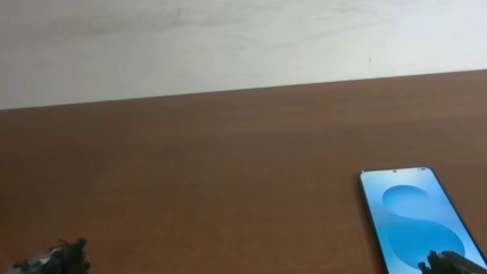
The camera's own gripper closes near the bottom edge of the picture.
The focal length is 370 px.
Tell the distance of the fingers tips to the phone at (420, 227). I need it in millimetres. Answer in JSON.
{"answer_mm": 261}
